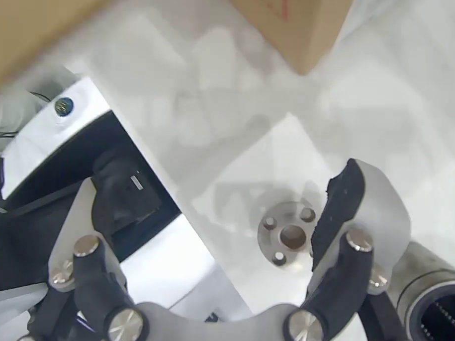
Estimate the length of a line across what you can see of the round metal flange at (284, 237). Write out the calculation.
True size: about 5.4 cm
Opposite edges: (280, 267), (291, 201)
Apparent size = sqrt((291 - 280)^2 + (267 - 201)^2) = 67 px
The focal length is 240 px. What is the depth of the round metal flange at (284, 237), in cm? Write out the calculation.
Depth = focal length * true size / apparent size = 240 * 5.4 / 67 = 19.3 cm
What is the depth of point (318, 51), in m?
0.162
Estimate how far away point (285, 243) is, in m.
0.193
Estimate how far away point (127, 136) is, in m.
0.613
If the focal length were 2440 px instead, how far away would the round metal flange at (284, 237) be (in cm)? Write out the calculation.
Depth = focal length * true size / apparent size = 2440 * 5.4 / 67 = 196.7 cm
